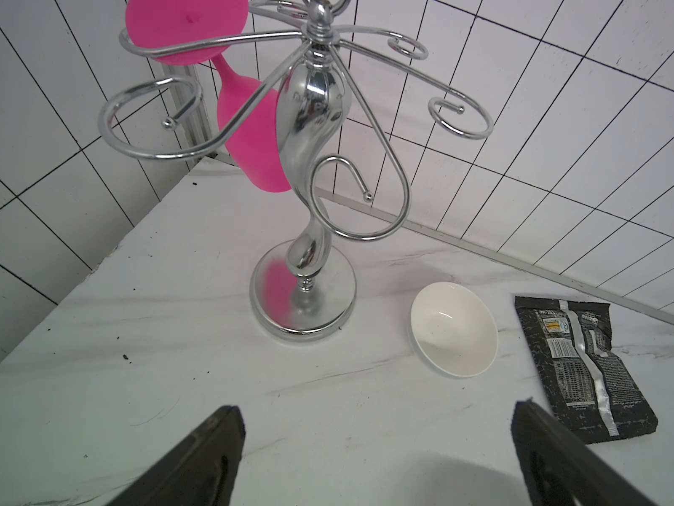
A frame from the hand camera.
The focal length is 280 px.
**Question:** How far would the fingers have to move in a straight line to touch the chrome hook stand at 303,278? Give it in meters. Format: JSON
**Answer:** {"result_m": 0.273}

